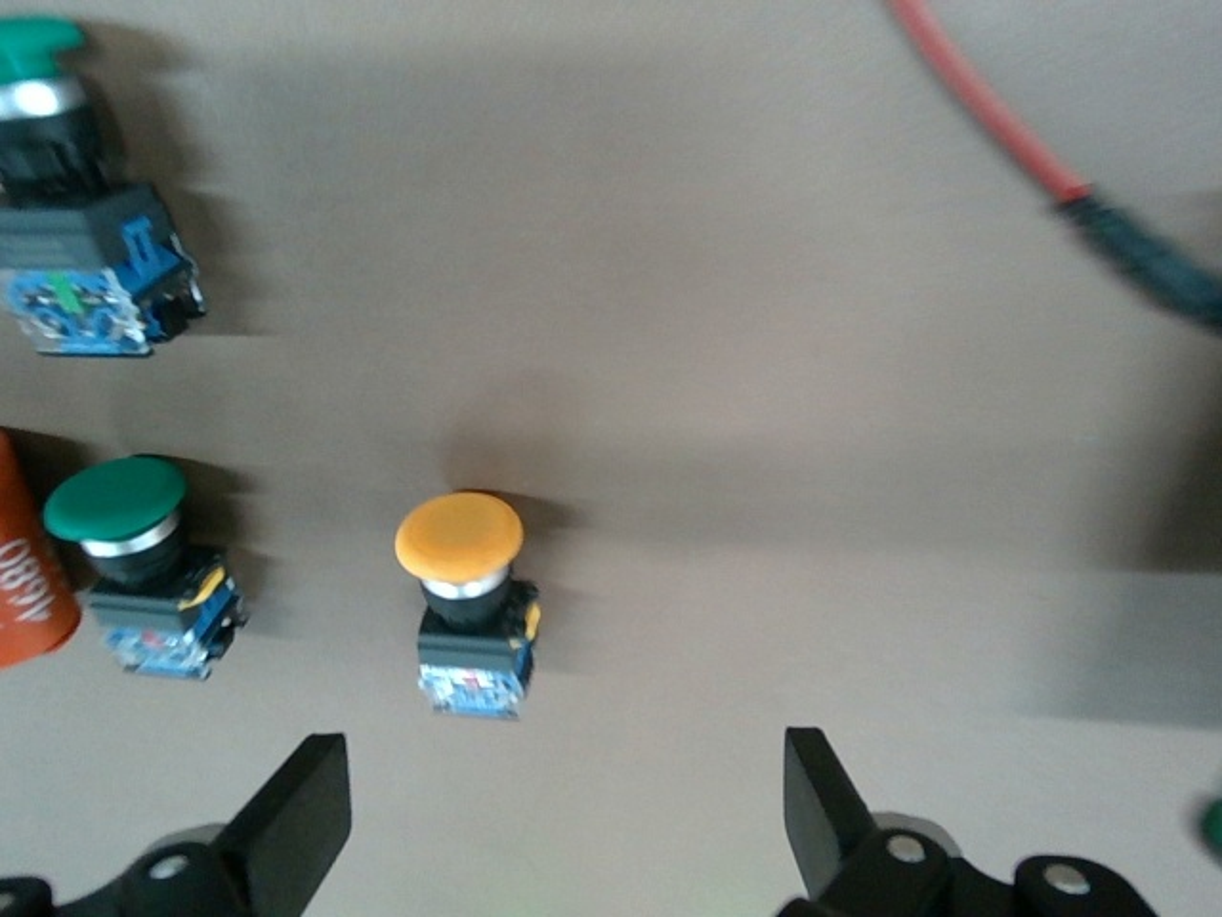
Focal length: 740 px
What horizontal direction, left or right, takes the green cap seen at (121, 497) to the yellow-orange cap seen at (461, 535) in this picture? Right.
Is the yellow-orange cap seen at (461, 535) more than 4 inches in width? No.
